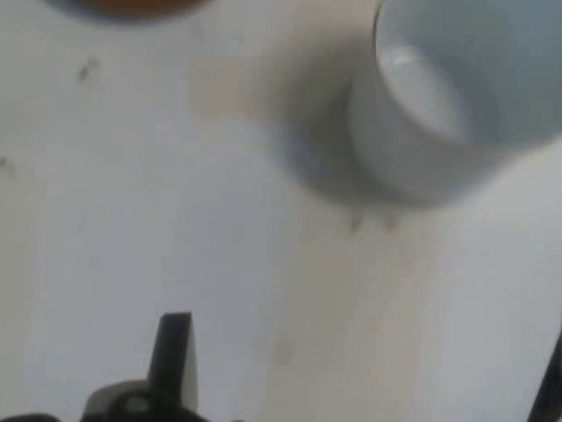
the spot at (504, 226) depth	19 in.
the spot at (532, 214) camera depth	19 in.
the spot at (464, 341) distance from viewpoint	18 in.
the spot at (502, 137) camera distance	18 in.
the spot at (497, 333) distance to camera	18 in.
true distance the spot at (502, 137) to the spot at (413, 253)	3 in.
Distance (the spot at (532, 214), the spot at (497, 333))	3 in.
